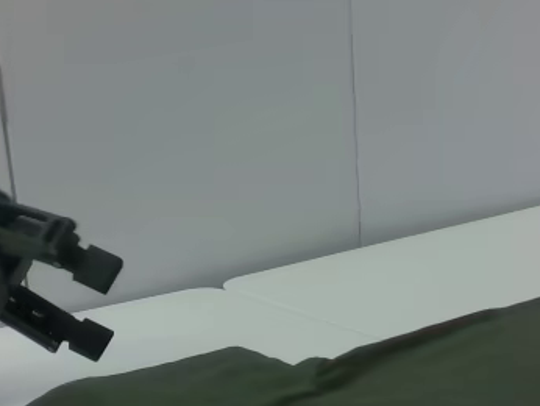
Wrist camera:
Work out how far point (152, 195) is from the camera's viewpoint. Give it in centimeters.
89.7
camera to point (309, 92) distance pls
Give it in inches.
38.7
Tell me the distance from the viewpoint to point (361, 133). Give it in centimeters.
102.9
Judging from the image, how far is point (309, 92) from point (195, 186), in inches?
6.3
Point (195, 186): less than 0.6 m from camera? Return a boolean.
false
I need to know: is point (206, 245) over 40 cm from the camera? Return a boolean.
true
